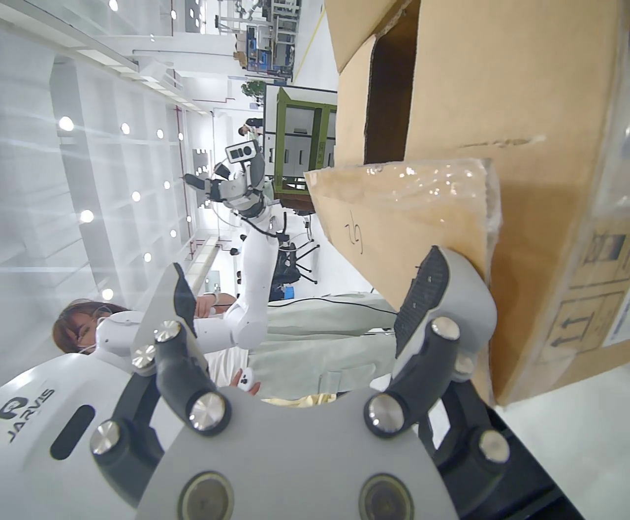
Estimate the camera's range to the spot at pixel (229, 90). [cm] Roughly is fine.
543
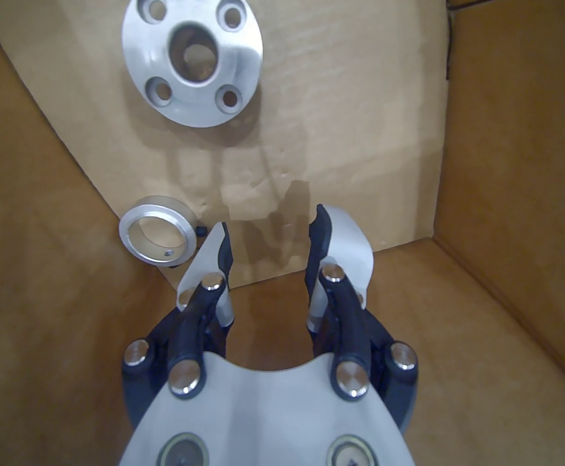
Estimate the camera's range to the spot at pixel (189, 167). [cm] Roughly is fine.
13
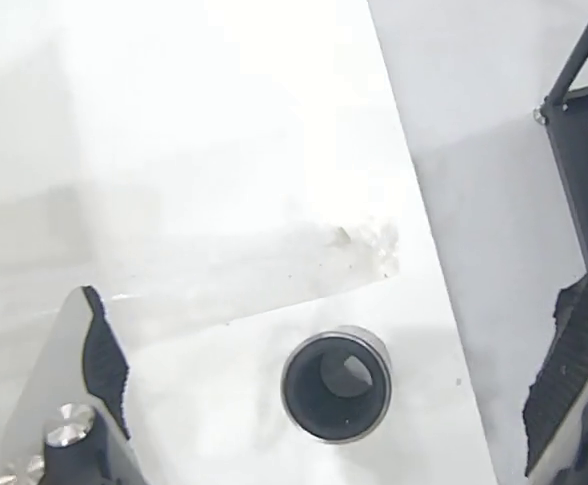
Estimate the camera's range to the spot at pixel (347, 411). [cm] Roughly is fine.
22
